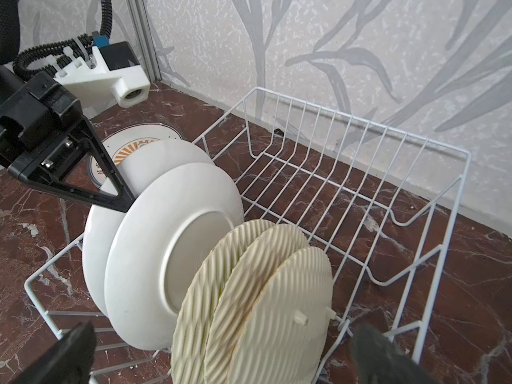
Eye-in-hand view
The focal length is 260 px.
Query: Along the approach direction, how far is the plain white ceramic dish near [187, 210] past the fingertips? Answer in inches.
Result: 6.2
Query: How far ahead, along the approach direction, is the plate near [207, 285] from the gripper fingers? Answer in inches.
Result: 3.5
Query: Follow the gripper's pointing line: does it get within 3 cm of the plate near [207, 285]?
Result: no
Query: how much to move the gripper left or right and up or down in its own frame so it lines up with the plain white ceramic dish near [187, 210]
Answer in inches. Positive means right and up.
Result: -1.4, -1.8
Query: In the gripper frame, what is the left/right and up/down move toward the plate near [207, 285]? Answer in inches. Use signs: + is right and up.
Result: -0.5, -2.8
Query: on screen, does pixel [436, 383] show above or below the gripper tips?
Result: below
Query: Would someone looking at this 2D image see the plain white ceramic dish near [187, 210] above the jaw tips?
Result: yes
